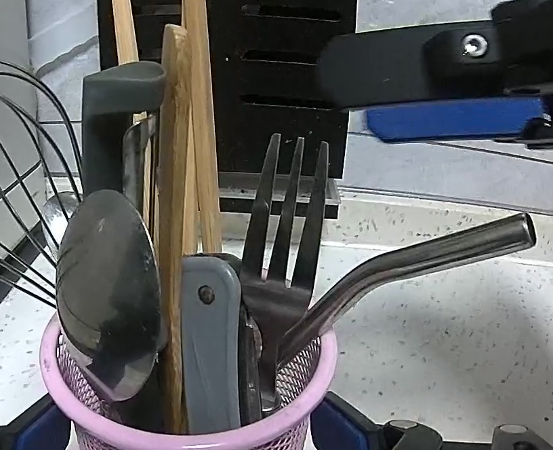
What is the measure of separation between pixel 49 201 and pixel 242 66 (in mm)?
172

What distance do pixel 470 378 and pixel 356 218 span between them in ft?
0.477

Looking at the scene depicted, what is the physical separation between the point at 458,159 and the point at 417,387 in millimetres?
177

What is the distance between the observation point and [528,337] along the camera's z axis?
281 millimetres

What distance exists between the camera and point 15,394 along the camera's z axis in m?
0.208

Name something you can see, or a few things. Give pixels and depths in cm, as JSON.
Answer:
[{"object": "bench", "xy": [431, 343], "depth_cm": 27.1}, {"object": "black slotted knife block", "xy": [282, 11], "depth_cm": 26.3}]

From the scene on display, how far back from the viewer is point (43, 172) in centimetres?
33.2

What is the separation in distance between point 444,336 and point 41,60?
314mm

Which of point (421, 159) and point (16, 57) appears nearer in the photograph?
point (16, 57)

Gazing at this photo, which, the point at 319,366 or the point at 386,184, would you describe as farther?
the point at 386,184

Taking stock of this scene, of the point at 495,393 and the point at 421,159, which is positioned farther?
the point at 421,159

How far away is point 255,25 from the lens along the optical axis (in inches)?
10.52

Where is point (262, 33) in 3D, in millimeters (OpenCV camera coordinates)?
(-5, -107, 269)

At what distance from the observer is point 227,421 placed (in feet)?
0.361

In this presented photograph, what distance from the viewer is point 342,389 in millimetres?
235

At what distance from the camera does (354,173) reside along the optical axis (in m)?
0.353

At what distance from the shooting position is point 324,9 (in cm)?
26.1

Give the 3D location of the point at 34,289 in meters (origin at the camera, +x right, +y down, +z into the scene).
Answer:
(-0.149, 0.038, 0.286)
